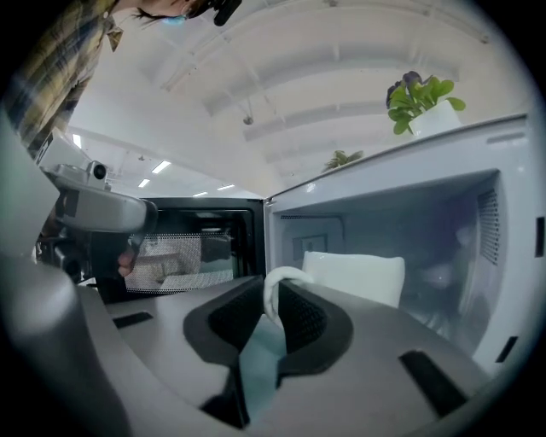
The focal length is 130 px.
### The spot at pixel (209, 169) is how far from the camera?
Options: 4.5 m | 2.9 m
2.9 m

### The spot at pixel (232, 272) is how far from the camera?
Options: 1.1 m | 0.5 m | 0.2 m
0.2 m

### The spot at pixel (259, 193) is how far from the camera?
Options: 4.8 m | 2.5 m | 1.3 m | 9.3 m
4.8 m

### The spot at pixel (183, 153) is how far from the camera?
Options: 2.2 m | 4.1 m
2.2 m

### The spot at pixel (228, 212) is how far from the camera?
Options: 0.2 m | 0.4 m
0.2 m

### The spot at pixel (250, 164) is how far from the camera?
Options: 16.2 m | 8.2 m | 4.1 m
4.1 m

### Would the spot at pixel (269, 209) be more than 0.12 m from the camera in this shot?
Options: No | Yes
Yes

